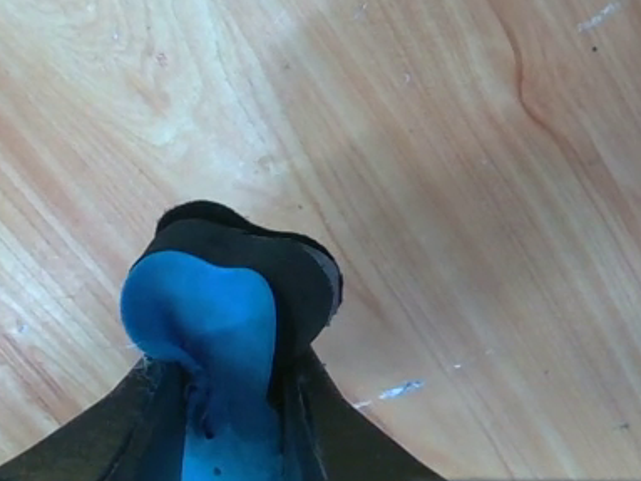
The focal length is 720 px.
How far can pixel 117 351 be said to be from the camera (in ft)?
0.754

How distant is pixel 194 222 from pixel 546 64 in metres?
0.088

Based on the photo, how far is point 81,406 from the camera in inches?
9.65

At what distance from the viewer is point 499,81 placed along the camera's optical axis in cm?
16.8

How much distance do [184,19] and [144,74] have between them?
0.73 inches

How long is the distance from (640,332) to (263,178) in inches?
4.17

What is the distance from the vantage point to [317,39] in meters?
0.171

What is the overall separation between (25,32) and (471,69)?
113 millimetres

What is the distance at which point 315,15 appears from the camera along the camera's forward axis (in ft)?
0.554

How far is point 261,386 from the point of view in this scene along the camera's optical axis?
0.120m

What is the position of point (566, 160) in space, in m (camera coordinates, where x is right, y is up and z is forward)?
(0.057, 0.019, 0.174)

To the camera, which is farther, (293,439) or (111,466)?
(293,439)

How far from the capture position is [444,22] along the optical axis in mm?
164

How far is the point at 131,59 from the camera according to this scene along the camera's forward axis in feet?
0.596

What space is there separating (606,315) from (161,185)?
0.123m

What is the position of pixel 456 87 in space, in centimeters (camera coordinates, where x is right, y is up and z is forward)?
(3.1, 3.5, 17.1)

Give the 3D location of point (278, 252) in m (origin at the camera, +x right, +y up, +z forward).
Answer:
(-0.007, -0.002, 0.122)

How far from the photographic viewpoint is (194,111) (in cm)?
18.6

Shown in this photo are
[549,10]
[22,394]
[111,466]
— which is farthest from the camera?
[22,394]

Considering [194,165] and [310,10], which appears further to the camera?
[194,165]

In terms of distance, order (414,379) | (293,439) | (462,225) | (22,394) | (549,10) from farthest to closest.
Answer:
1. (22,394)
2. (414,379)
3. (462,225)
4. (549,10)
5. (293,439)

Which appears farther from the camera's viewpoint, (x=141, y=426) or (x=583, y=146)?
(x=583, y=146)

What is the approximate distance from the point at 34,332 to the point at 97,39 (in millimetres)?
104
